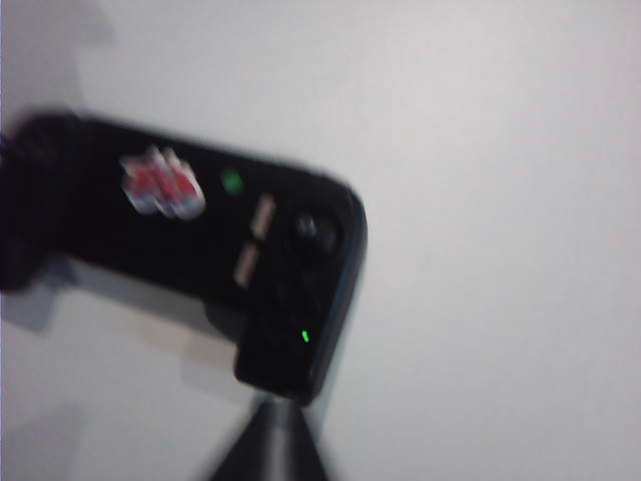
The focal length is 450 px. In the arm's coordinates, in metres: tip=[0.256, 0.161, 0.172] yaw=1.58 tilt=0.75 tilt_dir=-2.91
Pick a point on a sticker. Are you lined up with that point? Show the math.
Sticker: pixel (158, 182)
Spot straight below the gripper: (364, 361)
Gap right in the image ≈ -0.100 m
Gap up in the image ≈ 0.086 m
Image right, in the arm's axes = (cos(yaw), sin(yaw)) = (cos(1.58), sin(1.58)) = (-0.009, 1.000)
Image up, in the arm's axes = (-sin(yaw), cos(yaw)) = (-1.000, -0.009)
Move = gap right * image right + gap up * image up = -0.100 * (-0.009, 1.000) + 0.086 * (-1.000, -0.009) = (-0.085, -0.101) m
New position = tip + move = (0.256, 0.161) + (-0.085, -0.101) = (0.171, 0.060) m
Length of the move = sqrt((-0.085)^2 + (-0.101)^2) = 0.132 m
Lined up (within 0.02 m)? 0.132 >= 0.02, so no
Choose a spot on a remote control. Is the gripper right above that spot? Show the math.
Remote control: pixel (258, 237)
Spot straight below the gripper: (364, 361)
Gap right in the image ≈ -0.045 m
Gap up in the image ≈ 0.057 m
Image right, in the arm's axes = (cos(yaw), sin(yaw)) = (cos(1.58), sin(1.58)) = (-0.009, 1.000)
Image up, in the arm's axes = (-sin(yaw), cos(yaw)) = (-1.000, -0.009)
Move = gap right * image right + gap up * image up = -0.045 * (-0.009, 1.000) + 0.057 * (-1.000, -0.009) = (-0.057, -0.046) m
New position = tip + move = (0.256, 0.161) + (-0.057, -0.046) = (0.199, 0.115) m
Length of the move = sqrt((-0.057)^2 + (-0.046)^2) = 0.073 m
Lined up (within 0.02 m)? 0.073 >= 0.02, so no
